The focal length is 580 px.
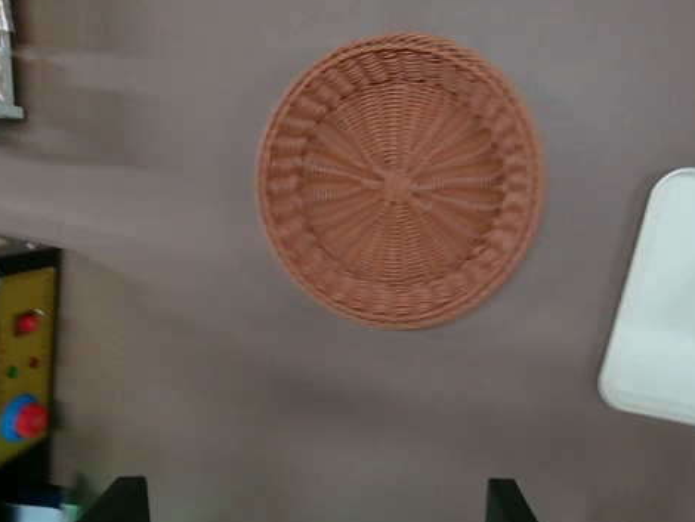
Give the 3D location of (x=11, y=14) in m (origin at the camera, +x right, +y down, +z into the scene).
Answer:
(-0.372, -0.272, 0.665)

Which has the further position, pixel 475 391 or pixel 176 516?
pixel 176 516

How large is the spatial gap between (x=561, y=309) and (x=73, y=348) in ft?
1.967

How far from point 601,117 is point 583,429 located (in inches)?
13.45

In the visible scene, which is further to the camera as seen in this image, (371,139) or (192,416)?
(192,416)

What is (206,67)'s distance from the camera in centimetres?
65.6

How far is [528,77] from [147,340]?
0.535 metres

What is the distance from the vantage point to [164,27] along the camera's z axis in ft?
2.160

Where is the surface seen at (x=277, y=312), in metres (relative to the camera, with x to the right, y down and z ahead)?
(-0.083, 0.062, 0.680)

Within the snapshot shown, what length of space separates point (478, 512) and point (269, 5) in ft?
2.052

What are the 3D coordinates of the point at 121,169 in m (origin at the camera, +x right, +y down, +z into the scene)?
(-0.265, -0.107, 0.691)

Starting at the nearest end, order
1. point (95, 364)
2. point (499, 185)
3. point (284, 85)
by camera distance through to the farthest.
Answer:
point (499, 185) → point (284, 85) → point (95, 364)

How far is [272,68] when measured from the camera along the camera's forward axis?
64.3 cm

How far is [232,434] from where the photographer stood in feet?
2.336

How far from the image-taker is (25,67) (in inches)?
27.34

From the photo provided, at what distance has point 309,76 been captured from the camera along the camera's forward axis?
58.7 centimetres

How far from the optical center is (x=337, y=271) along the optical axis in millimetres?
640

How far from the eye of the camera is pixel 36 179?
71.2cm

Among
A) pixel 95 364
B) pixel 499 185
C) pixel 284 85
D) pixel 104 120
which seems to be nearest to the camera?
pixel 499 185

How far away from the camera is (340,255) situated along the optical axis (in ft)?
2.116

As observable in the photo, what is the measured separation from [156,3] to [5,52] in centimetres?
18.0

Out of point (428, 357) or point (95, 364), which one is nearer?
point (428, 357)

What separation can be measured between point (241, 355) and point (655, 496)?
0.512 m
